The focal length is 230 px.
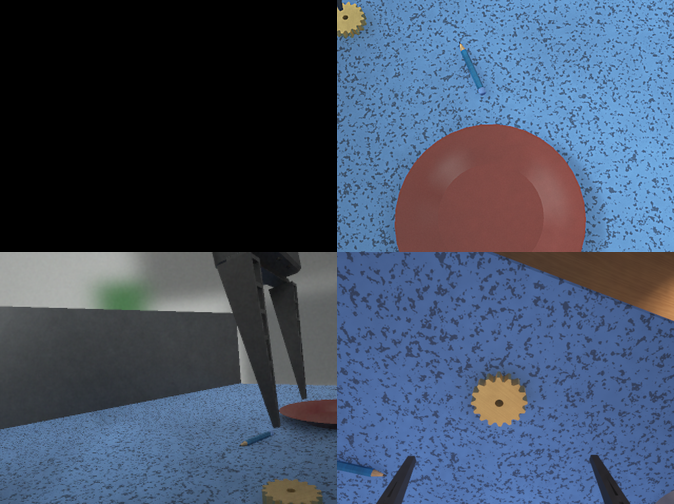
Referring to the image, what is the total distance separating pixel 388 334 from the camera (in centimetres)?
20.8

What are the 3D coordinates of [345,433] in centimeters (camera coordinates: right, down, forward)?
(-17.4, 6.1, 25.4)

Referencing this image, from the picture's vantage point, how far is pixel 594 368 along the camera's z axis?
221 millimetres

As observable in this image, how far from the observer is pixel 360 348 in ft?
0.701

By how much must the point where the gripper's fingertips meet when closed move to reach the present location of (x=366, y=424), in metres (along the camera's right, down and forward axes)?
(-0.147, 0.000, 0.104)

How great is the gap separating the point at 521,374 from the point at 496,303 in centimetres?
7.1

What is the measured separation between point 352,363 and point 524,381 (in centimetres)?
16.4

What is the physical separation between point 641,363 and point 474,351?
15.6 centimetres

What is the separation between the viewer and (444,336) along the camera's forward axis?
20.9 cm

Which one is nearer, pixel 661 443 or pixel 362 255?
pixel 362 255

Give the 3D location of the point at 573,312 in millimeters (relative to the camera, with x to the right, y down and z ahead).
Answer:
(59, -57, 199)

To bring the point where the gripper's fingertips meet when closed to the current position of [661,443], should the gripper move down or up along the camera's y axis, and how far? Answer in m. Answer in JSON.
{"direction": "down", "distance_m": 0.023}

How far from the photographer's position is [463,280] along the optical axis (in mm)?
190

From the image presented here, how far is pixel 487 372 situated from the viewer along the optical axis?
0.731 feet

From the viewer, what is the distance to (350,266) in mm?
186

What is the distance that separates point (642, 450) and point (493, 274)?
0.803 feet

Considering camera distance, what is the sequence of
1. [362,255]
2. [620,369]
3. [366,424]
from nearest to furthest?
[362,255]
[620,369]
[366,424]

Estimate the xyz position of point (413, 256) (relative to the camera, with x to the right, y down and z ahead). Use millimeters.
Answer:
(-72, -96, 183)

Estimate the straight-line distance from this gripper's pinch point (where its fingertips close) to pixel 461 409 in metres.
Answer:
0.107

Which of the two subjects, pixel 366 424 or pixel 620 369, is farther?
pixel 366 424

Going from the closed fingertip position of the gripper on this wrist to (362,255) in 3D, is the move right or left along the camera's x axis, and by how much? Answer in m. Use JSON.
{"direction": "left", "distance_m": 0.111}

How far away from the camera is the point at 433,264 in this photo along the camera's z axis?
0.606 ft

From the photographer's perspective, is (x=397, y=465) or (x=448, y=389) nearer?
(x=448, y=389)

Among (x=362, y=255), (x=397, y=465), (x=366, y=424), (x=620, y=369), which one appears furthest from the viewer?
(x=397, y=465)

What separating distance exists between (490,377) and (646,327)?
5.73 inches

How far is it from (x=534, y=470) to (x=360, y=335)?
0.755 feet

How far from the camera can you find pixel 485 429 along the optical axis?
0.821 feet
